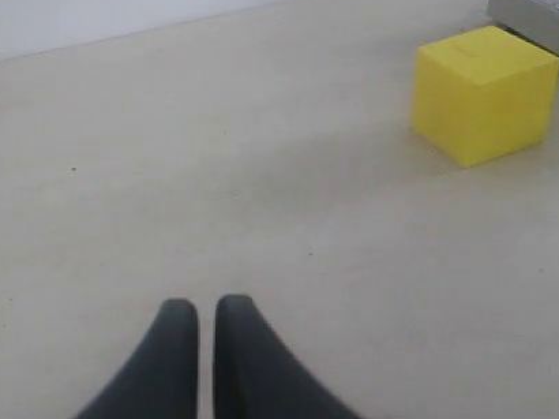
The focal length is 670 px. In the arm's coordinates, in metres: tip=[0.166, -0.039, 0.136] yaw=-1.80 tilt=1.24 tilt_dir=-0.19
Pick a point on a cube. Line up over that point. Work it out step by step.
Cube: at (486, 85)
Spot straight below the gripper: below the image
Gap right in the image ≈ 0.151 m
Gap up in the image ≈ 0.276 m
Image right, in the arm's axes = (cos(yaw), sin(yaw)) = (cos(-1.80), sin(-1.80)) = (-0.227, -0.974)
Image up, in the arm's axes = (-sin(yaw), cos(yaw)) = (0.974, -0.227)
Move = gap right × image right + gap up × image up = 0.151 × (-0.227, -0.974) + 0.276 × (0.974, -0.227) = (0.235, -0.210) m
Goal = tip + move = (0.166, -0.039) + (0.235, -0.210) = (0.401, -0.249) m
Distance to move = √(0.235² + (-0.210)²) = 0.315 m
Lined up before the move (within 0.02 m)? 0.315 ≥ 0.02, so no
